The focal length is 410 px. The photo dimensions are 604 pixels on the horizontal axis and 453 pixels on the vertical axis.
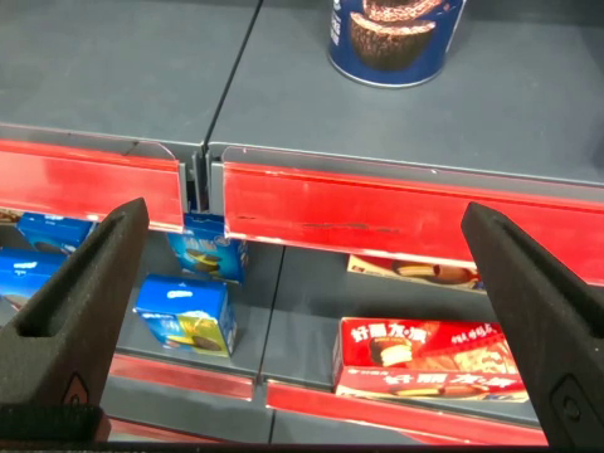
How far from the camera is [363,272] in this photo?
62.3 centimetres

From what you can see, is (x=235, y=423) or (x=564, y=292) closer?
(x=564, y=292)

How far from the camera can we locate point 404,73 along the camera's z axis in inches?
8.53

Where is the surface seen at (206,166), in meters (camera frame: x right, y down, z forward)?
(-0.047, -0.029, 0.201)

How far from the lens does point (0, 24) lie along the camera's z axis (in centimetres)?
25.0

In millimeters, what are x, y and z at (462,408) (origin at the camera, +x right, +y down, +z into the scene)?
(199, 227, 523)

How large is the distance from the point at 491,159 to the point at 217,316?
35.8 cm

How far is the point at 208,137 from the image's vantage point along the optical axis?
20.5 cm

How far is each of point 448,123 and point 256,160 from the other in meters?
0.097

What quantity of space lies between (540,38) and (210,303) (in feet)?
1.278

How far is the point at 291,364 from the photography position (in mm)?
554

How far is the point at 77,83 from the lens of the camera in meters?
0.221

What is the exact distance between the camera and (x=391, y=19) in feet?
0.646

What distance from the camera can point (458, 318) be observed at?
0.584 meters

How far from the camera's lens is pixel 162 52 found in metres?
0.232

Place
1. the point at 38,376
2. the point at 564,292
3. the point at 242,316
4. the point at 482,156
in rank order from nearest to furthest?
the point at 38,376, the point at 564,292, the point at 482,156, the point at 242,316

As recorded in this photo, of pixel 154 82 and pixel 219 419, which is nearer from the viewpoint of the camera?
pixel 154 82

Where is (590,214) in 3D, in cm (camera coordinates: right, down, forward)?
(12.5, -0.5, 18.4)

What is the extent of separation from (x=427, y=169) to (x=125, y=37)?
0.192 m

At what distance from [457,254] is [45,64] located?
0.250m

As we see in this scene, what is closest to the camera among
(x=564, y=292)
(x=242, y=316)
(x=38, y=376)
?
(x=38, y=376)

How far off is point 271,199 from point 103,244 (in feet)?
0.358
